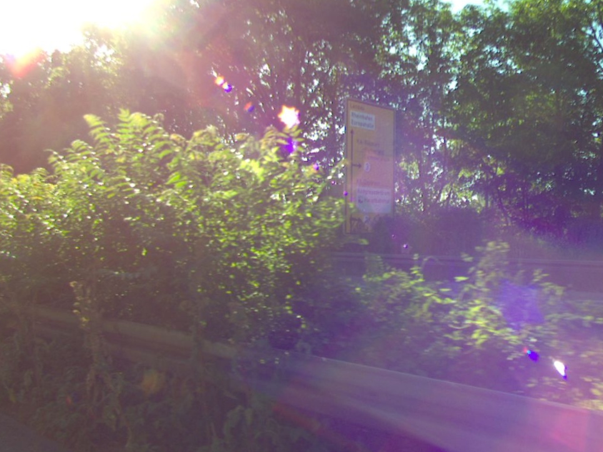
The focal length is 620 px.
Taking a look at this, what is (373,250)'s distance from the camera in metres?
3.55

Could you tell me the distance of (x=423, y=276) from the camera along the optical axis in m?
4.17

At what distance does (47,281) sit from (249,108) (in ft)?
75.4

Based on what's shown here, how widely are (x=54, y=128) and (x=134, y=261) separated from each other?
122 feet

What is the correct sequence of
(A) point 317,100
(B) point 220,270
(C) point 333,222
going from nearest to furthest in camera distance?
1. (C) point 333,222
2. (B) point 220,270
3. (A) point 317,100

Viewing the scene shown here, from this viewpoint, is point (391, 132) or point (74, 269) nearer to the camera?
point (74, 269)

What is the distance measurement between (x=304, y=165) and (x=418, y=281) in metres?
1.15

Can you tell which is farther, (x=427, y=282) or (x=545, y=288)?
(x=427, y=282)

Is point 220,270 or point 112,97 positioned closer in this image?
point 220,270

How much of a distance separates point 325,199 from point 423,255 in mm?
866

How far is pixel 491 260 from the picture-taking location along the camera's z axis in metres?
3.60

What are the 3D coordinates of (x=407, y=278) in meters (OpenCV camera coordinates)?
(0.72, 0.34, 4.15)

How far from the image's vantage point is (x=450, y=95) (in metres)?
27.0

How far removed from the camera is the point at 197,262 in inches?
184

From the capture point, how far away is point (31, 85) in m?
49.1

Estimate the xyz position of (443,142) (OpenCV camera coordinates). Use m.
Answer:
(7.34, -4.17, 31.41)

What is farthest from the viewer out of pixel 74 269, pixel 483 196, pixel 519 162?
pixel 483 196

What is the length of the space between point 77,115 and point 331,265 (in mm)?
38958

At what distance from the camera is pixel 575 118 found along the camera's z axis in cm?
2415

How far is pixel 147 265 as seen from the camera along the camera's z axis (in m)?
5.02

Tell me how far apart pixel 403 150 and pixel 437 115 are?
7239mm

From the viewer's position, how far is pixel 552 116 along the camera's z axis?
82.7ft

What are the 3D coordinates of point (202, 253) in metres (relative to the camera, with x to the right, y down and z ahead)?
(-0.66, 0.18, 4.39)
